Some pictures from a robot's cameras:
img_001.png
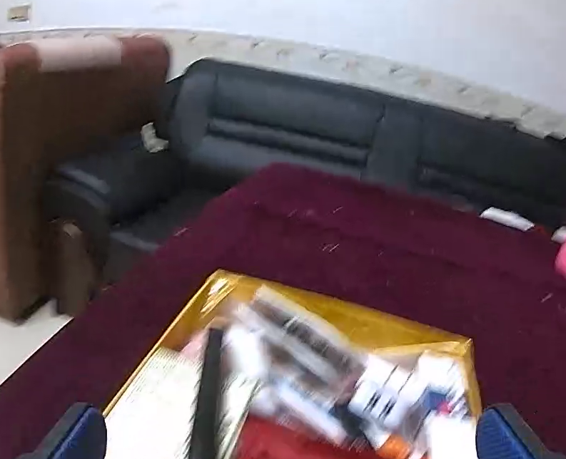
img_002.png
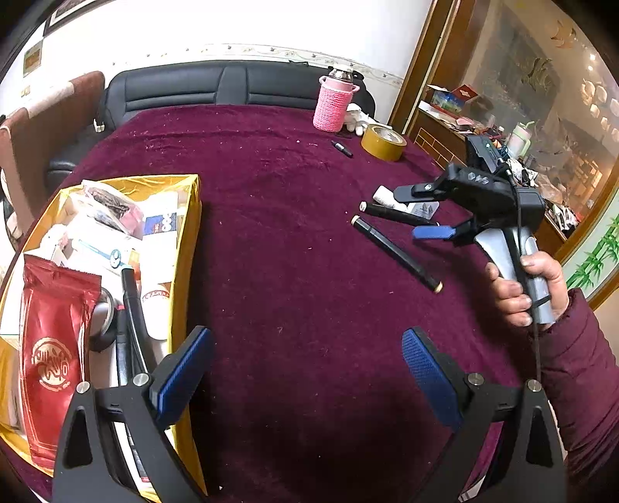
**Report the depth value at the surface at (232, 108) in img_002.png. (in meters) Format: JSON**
{"estimate_m": 0.56}

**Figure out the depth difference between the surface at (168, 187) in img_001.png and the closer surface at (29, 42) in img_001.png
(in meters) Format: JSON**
{"estimate_m": 0.44}

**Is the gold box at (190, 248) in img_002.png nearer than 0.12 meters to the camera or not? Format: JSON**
{"estimate": false}

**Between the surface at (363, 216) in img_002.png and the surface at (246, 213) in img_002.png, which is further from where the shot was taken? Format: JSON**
{"estimate": "surface at (363, 216) in img_002.png"}

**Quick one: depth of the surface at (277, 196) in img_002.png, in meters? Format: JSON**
{"estimate_m": 0.32}

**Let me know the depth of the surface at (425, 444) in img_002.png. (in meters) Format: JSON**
{"estimate_m": 0.15}

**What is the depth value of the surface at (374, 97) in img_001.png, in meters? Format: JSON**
{"estimate_m": 1.60}

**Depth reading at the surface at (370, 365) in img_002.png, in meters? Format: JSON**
{"estimate_m": 0.19}

